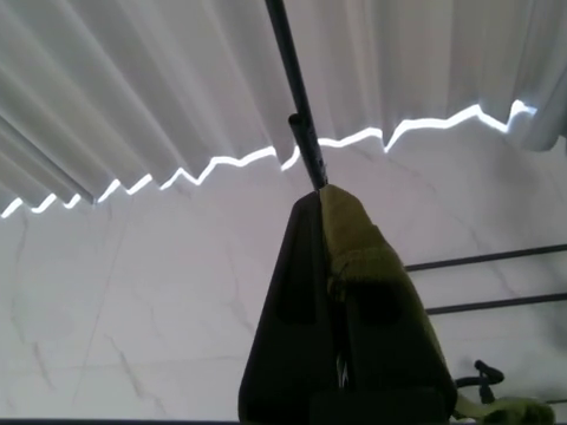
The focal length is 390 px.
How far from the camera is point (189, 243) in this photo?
1461mm

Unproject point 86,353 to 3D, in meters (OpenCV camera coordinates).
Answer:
(-0.676, 0.486, 1.317)

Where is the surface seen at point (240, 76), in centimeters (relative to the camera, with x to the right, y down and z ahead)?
(-14.4, -45.5, 128.0)

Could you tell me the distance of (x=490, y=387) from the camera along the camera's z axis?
0.951m

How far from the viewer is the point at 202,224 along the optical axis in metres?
1.495

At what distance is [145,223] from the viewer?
5.163ft

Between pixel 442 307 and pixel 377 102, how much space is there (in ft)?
2.402

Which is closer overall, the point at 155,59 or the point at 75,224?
the point at 155,59

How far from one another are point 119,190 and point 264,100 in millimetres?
800

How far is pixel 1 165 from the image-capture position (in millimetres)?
1623

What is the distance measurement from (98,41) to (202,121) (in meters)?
0.441

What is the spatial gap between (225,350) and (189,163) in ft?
2.567

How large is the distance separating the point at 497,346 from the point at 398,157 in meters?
0.711

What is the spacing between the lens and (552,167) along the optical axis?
1.232 meters

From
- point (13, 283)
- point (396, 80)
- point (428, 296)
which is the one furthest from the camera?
point (13, 283)

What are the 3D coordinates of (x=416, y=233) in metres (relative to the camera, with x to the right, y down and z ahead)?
(0.430, 0.067, 1.240)

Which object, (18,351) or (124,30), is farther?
(18,351)

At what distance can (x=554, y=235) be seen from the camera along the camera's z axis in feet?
3.660

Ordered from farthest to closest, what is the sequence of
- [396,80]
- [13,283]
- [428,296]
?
[13,283] > [396,80] > [428,296]

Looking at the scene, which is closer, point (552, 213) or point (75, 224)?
point (552, 213)

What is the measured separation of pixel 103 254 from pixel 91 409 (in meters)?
0.580

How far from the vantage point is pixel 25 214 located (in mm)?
1795

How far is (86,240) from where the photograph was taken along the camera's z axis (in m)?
1.612
